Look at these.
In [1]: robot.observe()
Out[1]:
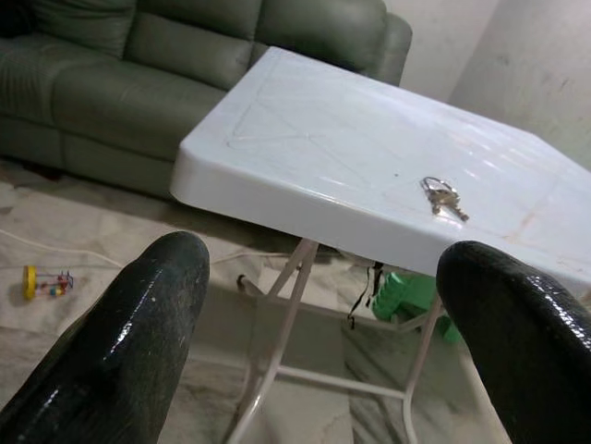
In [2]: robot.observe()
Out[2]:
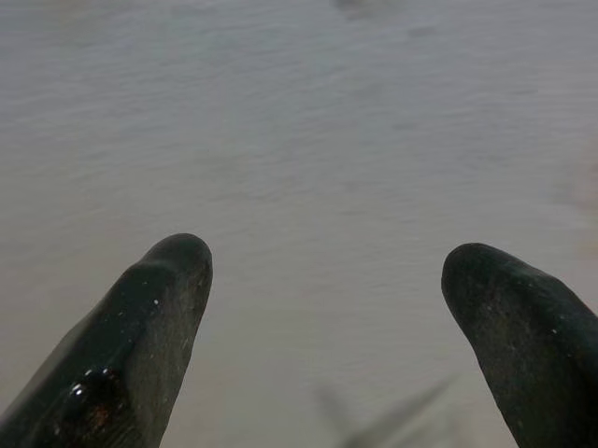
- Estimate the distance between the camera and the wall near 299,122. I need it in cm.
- About 14.4 centimetres
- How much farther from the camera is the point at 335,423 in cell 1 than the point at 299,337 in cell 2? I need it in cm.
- 73.1 centimetres
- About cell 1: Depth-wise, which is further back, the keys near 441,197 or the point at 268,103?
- The point at 268,103
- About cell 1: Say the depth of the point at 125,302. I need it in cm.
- About 6.5 centimetres
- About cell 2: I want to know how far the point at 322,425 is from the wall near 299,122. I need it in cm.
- About 21.0 centimetres
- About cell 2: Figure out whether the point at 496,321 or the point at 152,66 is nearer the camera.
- The point at 496,321
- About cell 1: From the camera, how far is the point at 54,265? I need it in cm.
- About 108.0 centimetres
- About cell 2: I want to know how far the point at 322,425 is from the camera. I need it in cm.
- About 25.9 centimetres
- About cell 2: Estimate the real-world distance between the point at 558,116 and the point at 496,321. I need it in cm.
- About 12.1 centimetres
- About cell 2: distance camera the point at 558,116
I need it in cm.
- About 15.9 centimetres
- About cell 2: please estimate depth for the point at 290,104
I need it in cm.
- About 14.0 centimetres
